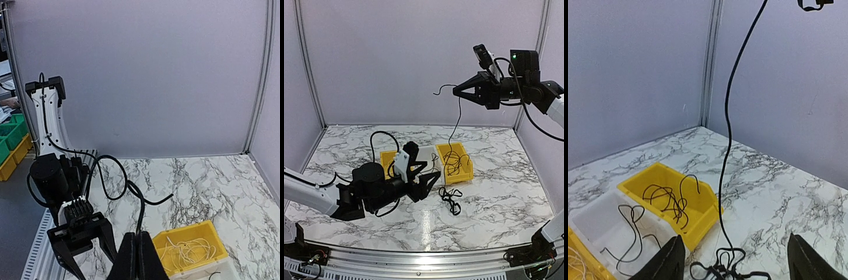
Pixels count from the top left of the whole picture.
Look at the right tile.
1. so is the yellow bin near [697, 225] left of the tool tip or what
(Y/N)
Y
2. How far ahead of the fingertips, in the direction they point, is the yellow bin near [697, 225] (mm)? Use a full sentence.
The forward offset of the yellow bin near [697, 225] from the gripper's fingertips along the gripper's pointing direction is 171 mm.
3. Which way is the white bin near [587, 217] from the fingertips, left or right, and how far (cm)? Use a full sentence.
I need to move sideways to line up with the white bin near [587, 217], and the move is 25.4 cm left.
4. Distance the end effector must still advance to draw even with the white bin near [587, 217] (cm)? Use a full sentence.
The along-axis distance from the fingertips to the white bin near [587, 217] works out to 12.0 cm.
